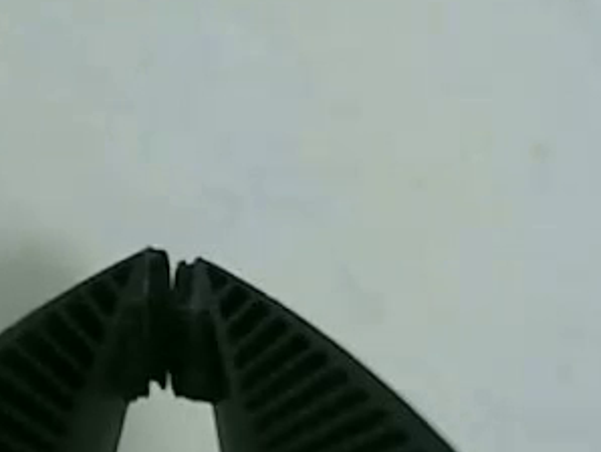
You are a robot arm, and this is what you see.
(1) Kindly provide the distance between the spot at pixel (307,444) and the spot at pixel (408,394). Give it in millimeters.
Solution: 66 millimeters
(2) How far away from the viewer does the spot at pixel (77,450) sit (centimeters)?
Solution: 9.6 centimeters
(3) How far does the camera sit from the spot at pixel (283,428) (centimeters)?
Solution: 9.9 centimeters
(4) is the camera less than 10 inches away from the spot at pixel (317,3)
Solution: Yes
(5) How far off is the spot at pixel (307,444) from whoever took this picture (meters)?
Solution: 0.097 meters
